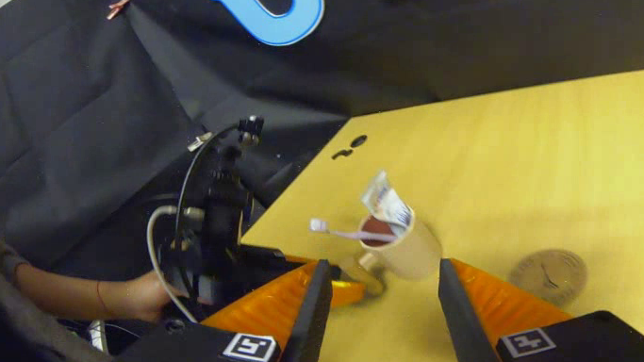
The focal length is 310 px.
### which is deeper the spot at [511, 21] or the coaster at [548, 276]
The spot at [511, 21]

### Along the viewing direction, how far away is the cup at [413, 248]?
0.345m

### Are the camera and the spot at [295, 241] separated by more than 0.3m?
Yes

### Which of the spot at [257, 157] and the spot at [534, 217] is at the front, depth-wise?
The spot at [534, 217]

### Is the spot at [471, 230] nearer to the point the photo was taken from than the spot at [151, 73]?
Yes

